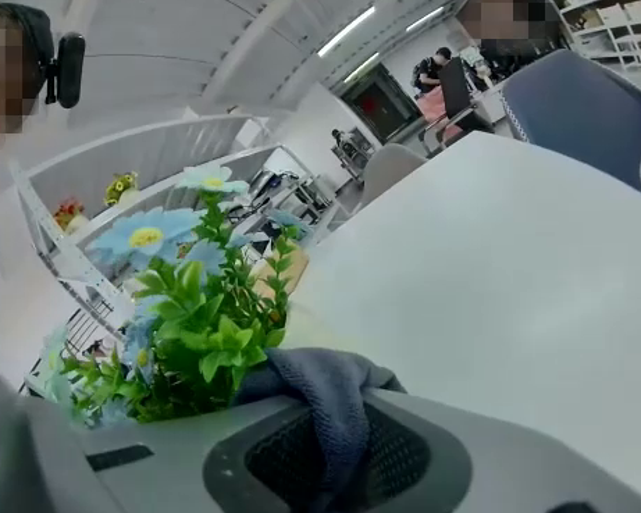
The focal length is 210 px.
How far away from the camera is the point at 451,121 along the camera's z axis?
1139mm

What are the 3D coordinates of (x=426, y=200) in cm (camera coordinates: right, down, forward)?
(15.9, -8.8, 29.7)

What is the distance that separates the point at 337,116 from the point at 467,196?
5826mm

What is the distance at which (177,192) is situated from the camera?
107.7 centimetres

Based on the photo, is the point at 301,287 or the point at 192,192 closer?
the point at 301,287

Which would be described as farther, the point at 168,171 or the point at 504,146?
the point at 168,171

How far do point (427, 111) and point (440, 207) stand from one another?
3.366 m

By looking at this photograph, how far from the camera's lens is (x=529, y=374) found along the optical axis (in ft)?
0.225

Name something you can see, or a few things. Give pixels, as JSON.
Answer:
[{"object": "dark grey-blue cloth", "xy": [328, 421]}]

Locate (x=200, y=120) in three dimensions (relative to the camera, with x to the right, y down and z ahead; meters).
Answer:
(-0.881, -1.010, 1.342)

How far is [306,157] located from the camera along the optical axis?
5593 millimetres

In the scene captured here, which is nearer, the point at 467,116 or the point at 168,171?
the point at 467,116

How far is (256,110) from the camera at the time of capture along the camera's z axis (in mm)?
3805

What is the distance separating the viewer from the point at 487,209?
181mm

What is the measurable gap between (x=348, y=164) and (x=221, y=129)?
13.273 feet

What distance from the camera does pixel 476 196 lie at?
0.686ft

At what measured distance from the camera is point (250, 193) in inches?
69.82

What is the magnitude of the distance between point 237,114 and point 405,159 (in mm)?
1659
